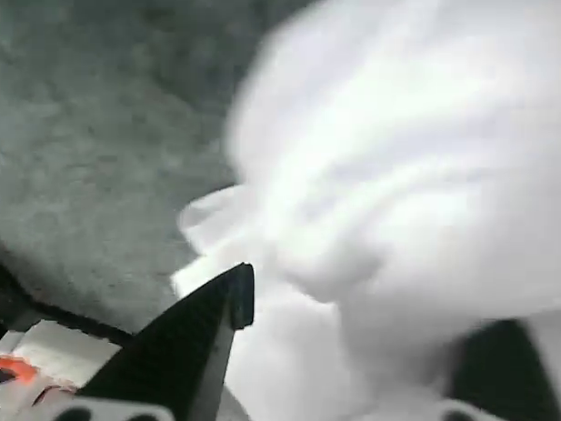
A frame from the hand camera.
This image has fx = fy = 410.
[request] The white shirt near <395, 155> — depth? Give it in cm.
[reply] 11.2 centimetres
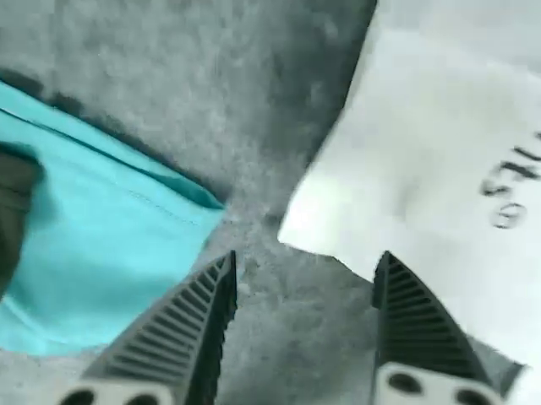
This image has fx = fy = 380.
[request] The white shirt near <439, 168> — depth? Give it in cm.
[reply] 15.2 centimetres
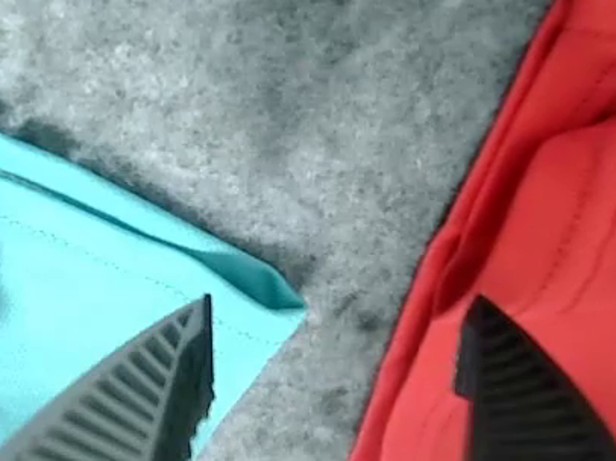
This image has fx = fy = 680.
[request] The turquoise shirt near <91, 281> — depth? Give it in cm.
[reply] 14.8 centimetres
